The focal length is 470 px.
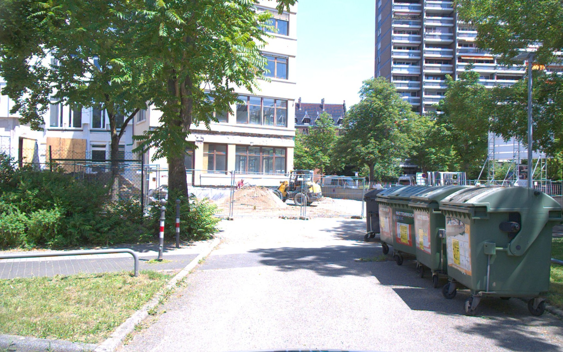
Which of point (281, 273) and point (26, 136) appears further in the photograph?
point (26, 136)

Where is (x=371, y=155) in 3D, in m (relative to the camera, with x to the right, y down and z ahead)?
(9.22, -1.88, 51.11)

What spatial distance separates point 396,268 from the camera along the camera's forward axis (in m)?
8.73

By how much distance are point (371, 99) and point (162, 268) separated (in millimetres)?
45471

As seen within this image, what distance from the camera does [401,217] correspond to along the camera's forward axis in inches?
349

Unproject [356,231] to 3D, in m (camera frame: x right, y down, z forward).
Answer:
(2.43, 1.92, 16.39)

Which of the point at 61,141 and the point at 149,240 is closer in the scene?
the point at 149,240

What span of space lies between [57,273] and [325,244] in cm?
682

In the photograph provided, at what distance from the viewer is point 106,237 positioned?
34.7 ft

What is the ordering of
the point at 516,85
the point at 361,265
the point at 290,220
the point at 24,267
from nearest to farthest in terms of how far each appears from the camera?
1. the point at 24,267
2. the point at 361,265
3. the point at 516,85
4. the point at 290,220

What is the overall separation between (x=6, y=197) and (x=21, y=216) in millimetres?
563

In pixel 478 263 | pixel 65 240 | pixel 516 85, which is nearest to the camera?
pixel 478 263

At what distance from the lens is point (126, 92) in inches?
416

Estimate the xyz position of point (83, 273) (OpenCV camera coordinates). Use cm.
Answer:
(-307, 145, 716)

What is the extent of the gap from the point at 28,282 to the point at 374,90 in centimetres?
4931

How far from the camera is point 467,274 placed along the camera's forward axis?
5745mm

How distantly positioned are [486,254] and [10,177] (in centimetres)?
1018

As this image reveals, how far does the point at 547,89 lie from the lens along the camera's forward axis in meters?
15.9

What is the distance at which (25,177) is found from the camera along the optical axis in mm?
10674

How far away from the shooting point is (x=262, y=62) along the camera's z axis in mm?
9899

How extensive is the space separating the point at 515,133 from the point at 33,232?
49.5 feet

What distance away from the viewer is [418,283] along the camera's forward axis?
286 inches

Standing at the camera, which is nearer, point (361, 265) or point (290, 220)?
point (361, 265)
